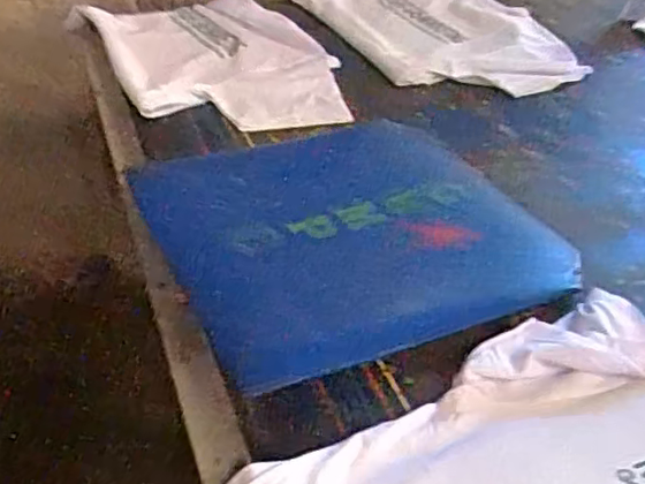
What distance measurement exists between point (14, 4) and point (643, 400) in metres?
1.582

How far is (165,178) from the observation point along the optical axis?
0.918 metres

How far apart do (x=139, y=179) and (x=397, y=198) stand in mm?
339

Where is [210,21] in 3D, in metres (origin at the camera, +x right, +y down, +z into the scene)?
(-0.210, -0.413, 1.318)

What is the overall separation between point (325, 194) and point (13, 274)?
3.677 ft

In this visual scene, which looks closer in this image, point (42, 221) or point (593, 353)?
point (593, 353)

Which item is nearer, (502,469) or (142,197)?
(502,469)

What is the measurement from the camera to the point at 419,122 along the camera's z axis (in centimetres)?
100.0

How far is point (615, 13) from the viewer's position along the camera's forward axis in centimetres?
128.2

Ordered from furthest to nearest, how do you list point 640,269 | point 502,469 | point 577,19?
point 577,19 → point 640,269 → point 502,469

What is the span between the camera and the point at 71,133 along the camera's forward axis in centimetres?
174.5

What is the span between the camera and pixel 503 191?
880 millimetres

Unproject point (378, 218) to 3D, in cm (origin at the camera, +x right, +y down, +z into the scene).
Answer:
(6.2, -2.7, 79.6)

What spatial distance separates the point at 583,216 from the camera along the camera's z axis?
0.844 m

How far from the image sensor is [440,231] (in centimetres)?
78.3

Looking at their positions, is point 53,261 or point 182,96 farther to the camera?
point 53,261

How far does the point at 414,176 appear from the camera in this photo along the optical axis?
0.875 m

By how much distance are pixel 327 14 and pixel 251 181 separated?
0.547 m

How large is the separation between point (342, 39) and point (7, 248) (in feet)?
3.414

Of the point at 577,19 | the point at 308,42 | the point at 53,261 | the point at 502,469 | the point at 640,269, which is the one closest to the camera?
the point at 502,469

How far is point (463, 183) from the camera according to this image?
2.887 feet

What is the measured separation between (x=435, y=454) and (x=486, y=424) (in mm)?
56

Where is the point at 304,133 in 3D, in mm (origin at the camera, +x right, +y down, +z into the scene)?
(-25, -153, 994)
